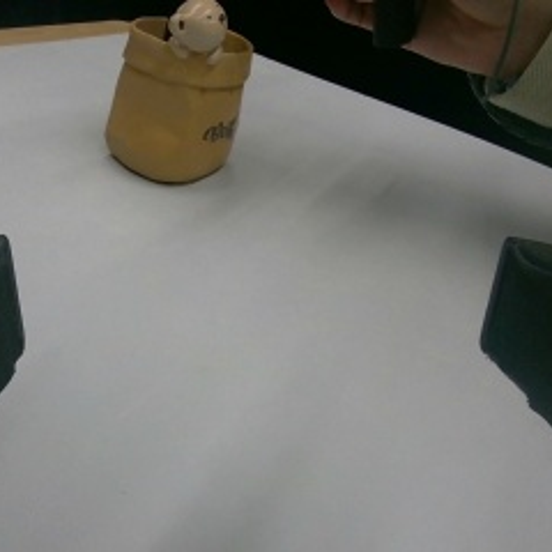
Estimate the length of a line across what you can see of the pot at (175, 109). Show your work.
Real span ~ 7.3 cm
Opposite edges: (116, 90), (237, 115)
Apparent span = sqrt((237 - 116)**2 + (115 - 90)**2) = 124 px
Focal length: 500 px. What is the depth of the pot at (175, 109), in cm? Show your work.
Distance from the camera = focal length * real span / apparent span = 500 * 7.3 / 124 = 29.4 cm
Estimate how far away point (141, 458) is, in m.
0.165
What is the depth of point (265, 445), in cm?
17.9
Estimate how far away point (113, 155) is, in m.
0.312
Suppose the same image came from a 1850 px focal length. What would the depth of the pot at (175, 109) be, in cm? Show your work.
Distance from the camera = focal length * real span / apparent span = 1850 * 7.3 / 124 = 108.9 cm
